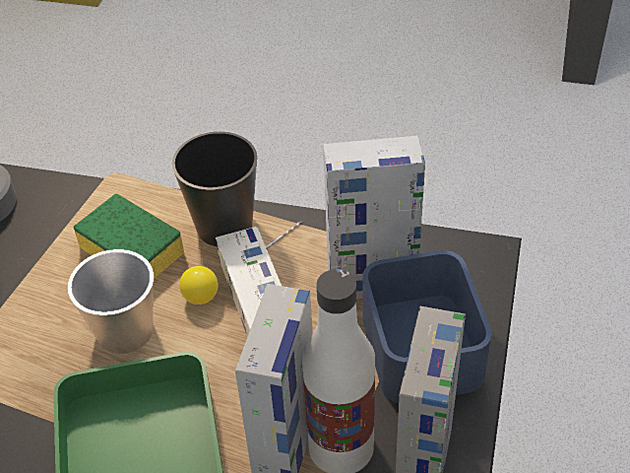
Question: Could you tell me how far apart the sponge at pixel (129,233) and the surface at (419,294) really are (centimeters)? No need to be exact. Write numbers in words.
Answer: thirty-two centimetres

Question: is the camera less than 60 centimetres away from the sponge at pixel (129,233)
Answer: no

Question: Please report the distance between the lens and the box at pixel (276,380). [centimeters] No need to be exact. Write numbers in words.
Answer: seventy-five centimetres

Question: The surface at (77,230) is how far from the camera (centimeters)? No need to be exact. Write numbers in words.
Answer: one hundred six centimetres

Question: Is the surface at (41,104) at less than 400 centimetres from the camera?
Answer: yes

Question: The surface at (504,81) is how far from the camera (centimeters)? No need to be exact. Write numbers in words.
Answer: two hundred thirty-three centimetres

